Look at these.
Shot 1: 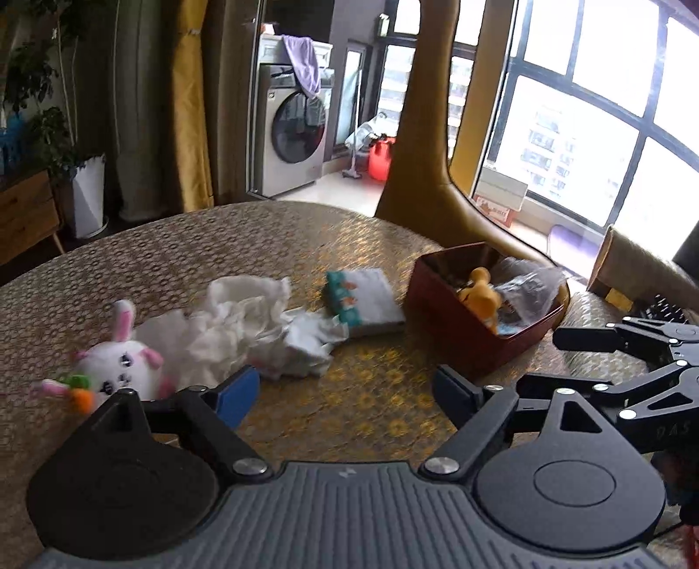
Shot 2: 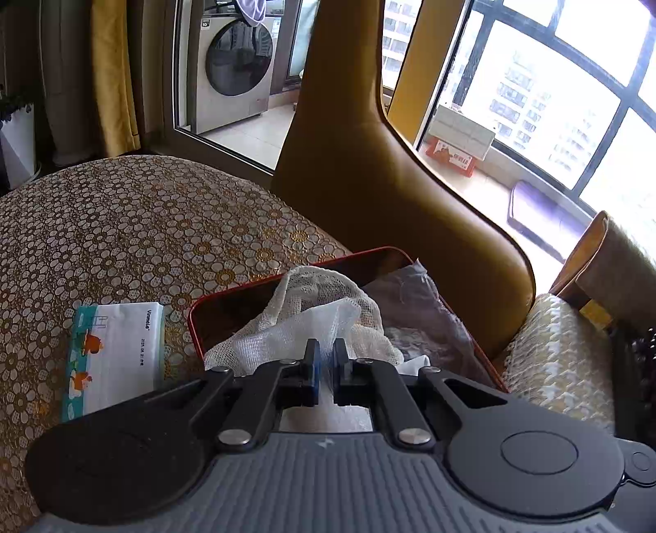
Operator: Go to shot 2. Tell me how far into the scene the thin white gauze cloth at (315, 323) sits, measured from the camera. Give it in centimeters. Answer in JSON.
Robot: {"estimate_cm": 15.4}
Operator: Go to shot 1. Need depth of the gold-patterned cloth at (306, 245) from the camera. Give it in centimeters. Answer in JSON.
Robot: {"estimate_cm": 56.6}
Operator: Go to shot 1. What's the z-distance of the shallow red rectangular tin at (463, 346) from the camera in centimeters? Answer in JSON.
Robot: {"estimate_cm": 39.9}
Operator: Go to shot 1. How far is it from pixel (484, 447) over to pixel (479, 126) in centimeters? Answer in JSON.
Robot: {"estimate_cm": 107.6}
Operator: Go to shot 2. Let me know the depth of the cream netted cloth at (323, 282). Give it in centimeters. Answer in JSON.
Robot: {"estimate_cm": 18.8}
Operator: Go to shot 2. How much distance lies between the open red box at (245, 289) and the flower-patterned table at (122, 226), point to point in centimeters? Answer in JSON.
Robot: {"estimate_cm": 21.4}
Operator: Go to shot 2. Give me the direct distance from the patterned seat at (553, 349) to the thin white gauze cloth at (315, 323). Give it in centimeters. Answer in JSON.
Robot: {"estimate_cm": 44.3}
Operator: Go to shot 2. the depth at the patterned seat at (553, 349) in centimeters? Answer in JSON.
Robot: {"estimate_cm": 37.9}
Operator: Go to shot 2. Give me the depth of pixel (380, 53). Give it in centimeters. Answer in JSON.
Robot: {"estimate_cm": 46.4}
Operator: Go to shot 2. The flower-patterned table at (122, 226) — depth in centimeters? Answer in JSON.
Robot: {"estimate_cm": 29.8}
